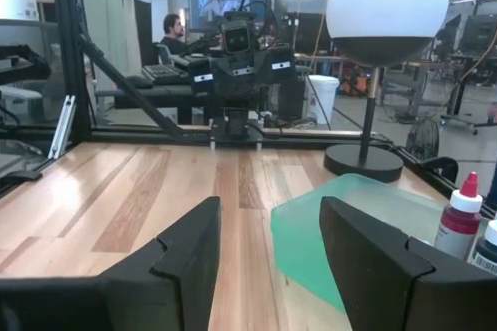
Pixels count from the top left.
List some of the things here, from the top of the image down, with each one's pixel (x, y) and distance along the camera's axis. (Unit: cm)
1. black fan: [422, 141]; 233.8 cm
2. food coloring bottle: [460, 222]; 33.9 cm
3. translucent green plastic container: [300, 254]; 33.1 cm

